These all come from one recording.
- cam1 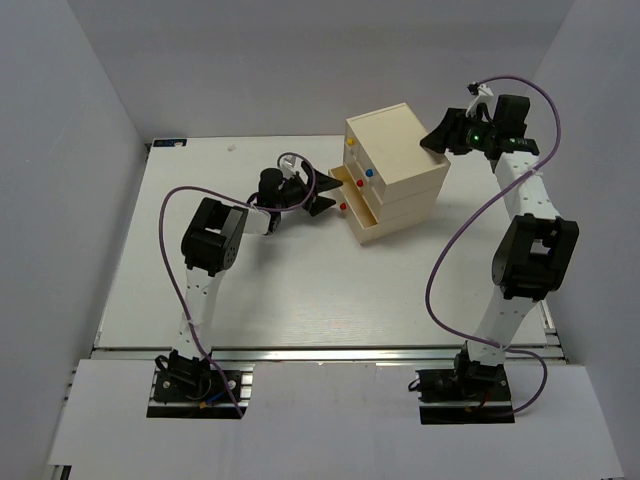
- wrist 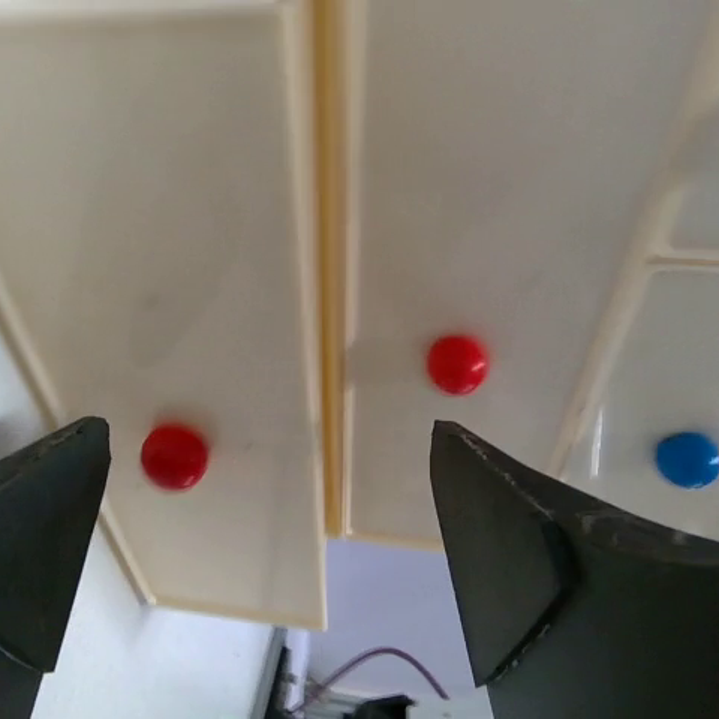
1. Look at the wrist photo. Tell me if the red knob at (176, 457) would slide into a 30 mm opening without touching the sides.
Yes.
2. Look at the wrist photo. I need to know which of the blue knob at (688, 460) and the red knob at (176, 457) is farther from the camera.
blue knob
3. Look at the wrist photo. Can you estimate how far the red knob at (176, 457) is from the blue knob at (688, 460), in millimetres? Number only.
167
